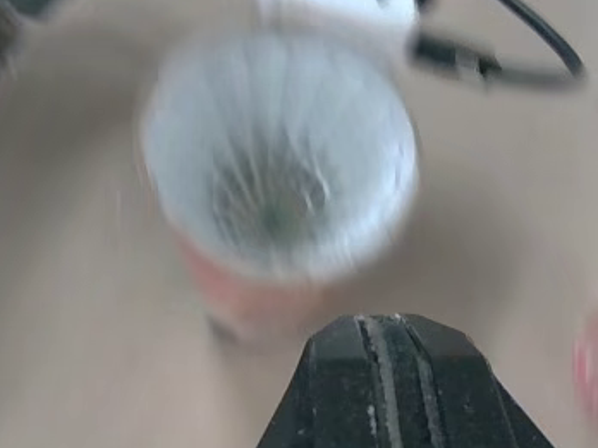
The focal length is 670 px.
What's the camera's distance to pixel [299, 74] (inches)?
9.1
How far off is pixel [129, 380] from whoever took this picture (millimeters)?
273
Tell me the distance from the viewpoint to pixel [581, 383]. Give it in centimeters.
29.7
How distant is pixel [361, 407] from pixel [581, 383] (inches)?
10.5
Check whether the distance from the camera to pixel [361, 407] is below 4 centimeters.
Nope
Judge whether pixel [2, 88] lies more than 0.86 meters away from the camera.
Nope
